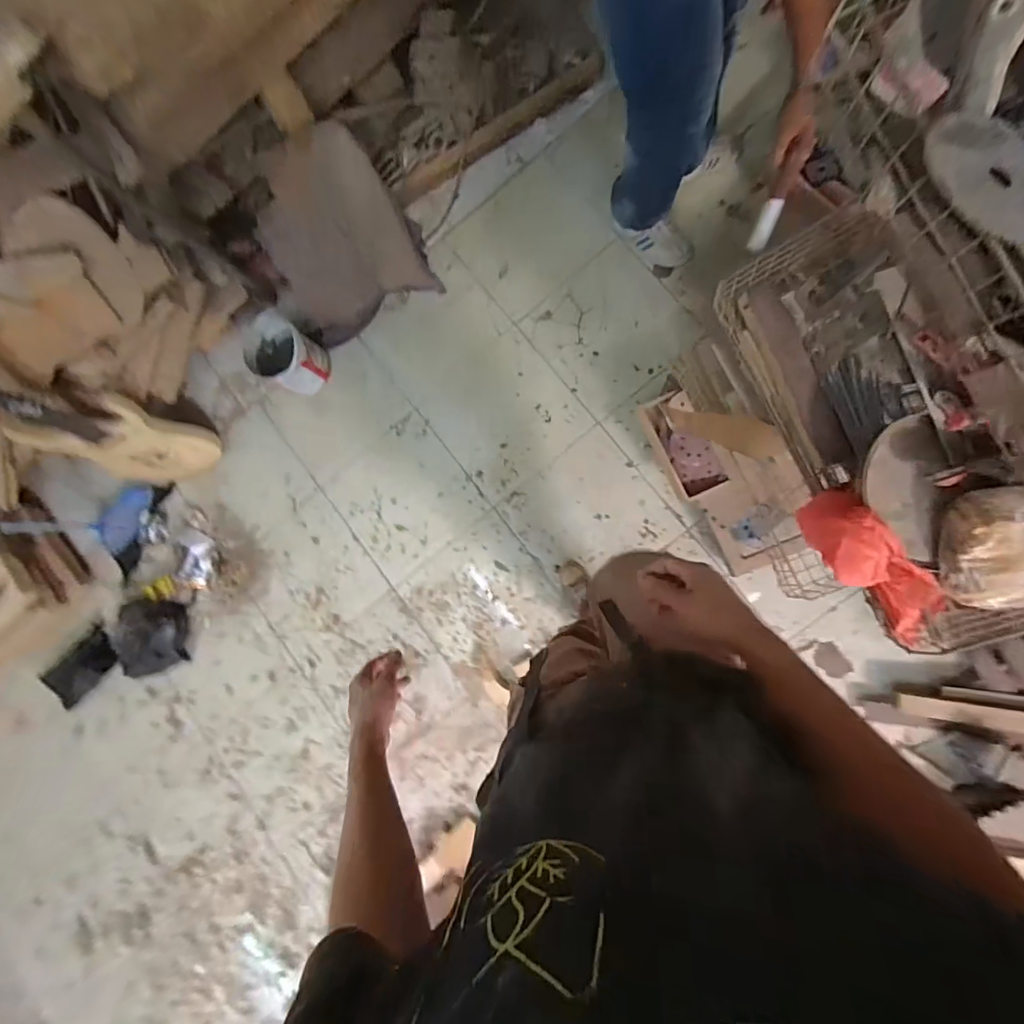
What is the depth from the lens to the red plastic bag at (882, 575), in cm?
54.0
